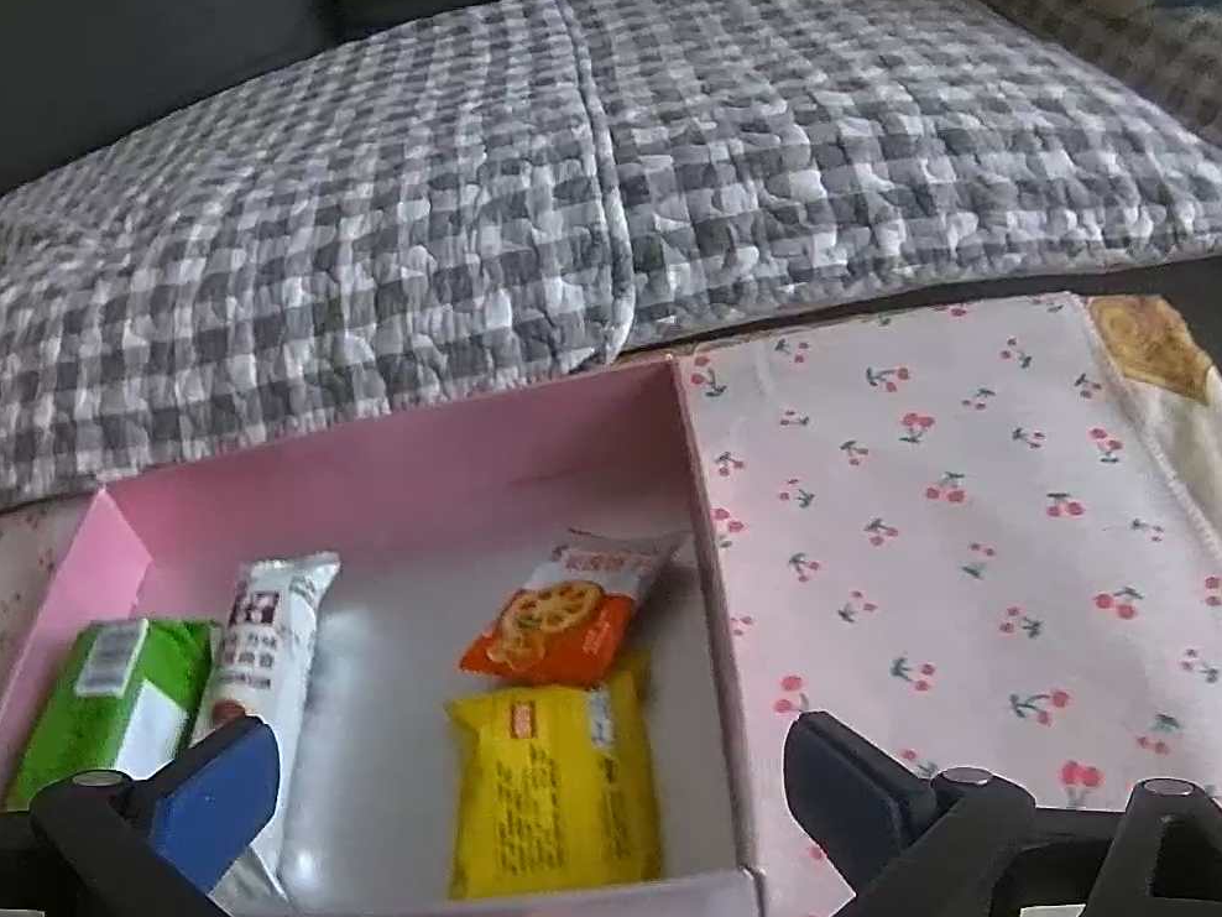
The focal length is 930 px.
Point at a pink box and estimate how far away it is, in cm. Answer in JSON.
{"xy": [439, 506], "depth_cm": 36.7}
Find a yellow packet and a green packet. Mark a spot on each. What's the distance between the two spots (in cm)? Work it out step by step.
Yellow packet: at (555, 808), depth ~ 23.4 cm
Green packet: at (123, 702), depth ~ 27.6 cm
Gap across the image ~ 14.1 cm
Depth gap = 27.6 - 23.4 = 4.2 cm
Straight-line distance = sqrt(gap across the image**2 + depth gap**2) = sqrt(14.1**2 + 4.2**2) = 14.7 cm
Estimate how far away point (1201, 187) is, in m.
0.332
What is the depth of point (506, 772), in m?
0.245
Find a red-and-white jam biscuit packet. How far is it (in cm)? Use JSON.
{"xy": [563, 630], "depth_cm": 27.9}
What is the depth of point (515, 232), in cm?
39.6
